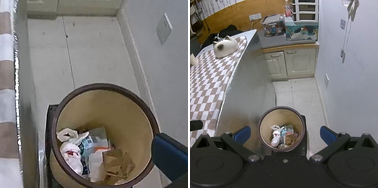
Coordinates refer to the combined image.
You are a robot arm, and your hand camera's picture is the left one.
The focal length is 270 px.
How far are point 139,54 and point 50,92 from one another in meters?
0.460

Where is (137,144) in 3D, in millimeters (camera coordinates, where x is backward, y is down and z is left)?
(-679, 131, -114)

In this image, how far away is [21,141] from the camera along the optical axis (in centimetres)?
29.5

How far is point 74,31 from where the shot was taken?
4.462ft

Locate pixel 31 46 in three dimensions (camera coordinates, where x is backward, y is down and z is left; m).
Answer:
(-1.258, -0.232, 0.303)

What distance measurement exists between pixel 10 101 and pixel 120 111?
1.438 ft

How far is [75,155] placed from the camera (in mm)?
708

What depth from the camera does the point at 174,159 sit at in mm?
117

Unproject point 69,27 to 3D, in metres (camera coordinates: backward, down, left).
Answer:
(-1.363, -0.346, 0.123)

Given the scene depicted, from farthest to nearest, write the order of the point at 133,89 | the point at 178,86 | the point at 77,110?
the point at 133,89 → the point at 178,86 → the point at 77,110

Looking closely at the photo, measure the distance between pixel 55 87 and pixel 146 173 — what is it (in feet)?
2.373

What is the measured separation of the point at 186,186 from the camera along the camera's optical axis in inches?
3.00

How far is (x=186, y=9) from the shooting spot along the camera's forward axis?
87.9cm

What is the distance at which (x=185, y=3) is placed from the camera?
2.892 ft

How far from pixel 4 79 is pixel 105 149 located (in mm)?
500

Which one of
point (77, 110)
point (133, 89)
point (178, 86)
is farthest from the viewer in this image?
point (133, 89)

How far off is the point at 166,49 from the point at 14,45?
82.1 cm

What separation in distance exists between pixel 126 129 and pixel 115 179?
0.152 metres

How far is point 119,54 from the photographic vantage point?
135.5 centimetres

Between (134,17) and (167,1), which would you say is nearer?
(167,1)

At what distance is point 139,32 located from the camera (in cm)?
124.9

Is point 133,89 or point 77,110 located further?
point 133,89
